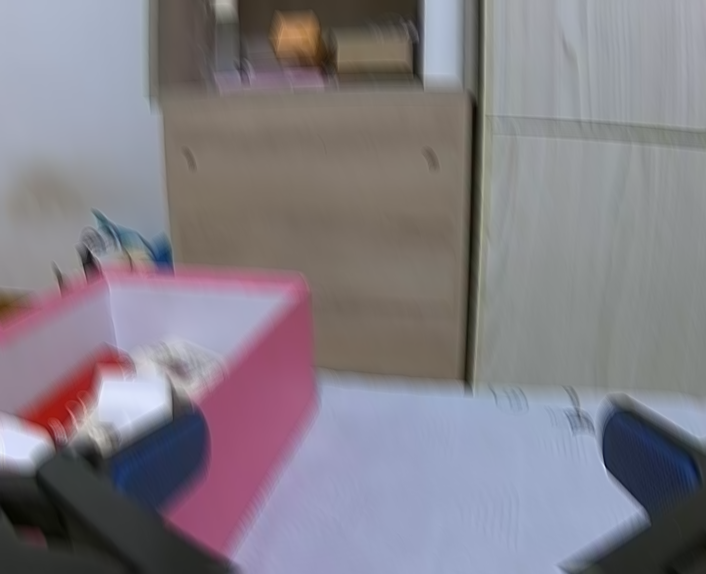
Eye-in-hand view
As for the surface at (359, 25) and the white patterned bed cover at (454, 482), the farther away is the surface at (359, 25).
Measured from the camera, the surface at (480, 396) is 50 centimetres away.
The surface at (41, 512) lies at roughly 8 centimetres from the camera.
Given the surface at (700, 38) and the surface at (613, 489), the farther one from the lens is the surface at (700, 38).
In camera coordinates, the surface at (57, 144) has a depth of 132 centimetres.
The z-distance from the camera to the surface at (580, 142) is 69 centimetres.
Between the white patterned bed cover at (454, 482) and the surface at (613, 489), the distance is 11 centimetres.
